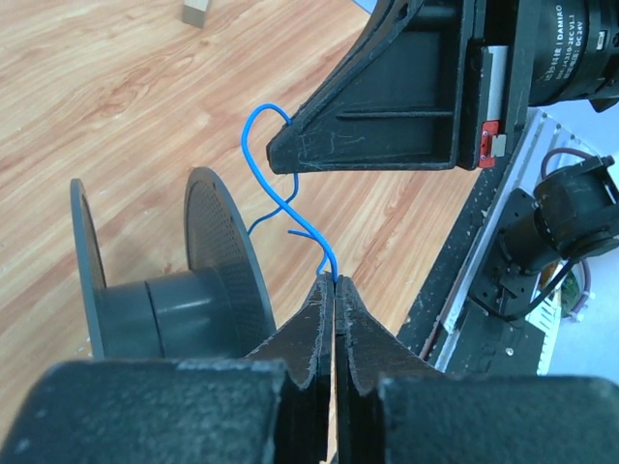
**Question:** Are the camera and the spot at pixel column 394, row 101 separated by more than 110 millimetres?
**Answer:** yes

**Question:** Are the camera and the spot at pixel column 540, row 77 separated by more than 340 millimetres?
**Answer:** no

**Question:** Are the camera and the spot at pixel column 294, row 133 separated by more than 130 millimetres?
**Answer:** yes

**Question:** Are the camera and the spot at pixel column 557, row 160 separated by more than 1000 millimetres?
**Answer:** no

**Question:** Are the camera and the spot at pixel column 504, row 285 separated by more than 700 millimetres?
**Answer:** no

